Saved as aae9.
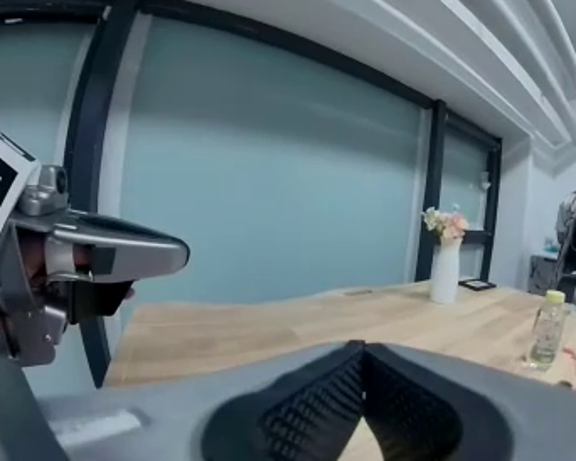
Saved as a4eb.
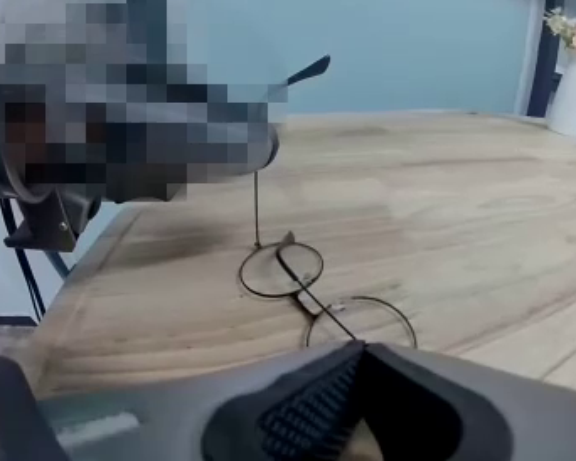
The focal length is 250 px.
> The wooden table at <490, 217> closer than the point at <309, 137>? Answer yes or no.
yes
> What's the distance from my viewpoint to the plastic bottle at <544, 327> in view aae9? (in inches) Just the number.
13.1
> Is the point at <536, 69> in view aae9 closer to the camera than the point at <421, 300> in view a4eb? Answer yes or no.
no
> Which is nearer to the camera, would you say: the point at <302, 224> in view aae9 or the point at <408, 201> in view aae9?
point at <302, 224> in view aae9
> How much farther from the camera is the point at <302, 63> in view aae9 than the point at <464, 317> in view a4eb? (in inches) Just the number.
38.7
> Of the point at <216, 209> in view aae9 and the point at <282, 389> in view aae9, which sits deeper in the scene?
point at <216, 209> in view aae9
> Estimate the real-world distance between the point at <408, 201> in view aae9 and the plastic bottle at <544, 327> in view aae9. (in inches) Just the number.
46.4
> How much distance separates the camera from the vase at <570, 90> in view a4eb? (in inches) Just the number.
13.2
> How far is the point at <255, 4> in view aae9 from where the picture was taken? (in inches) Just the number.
32.3
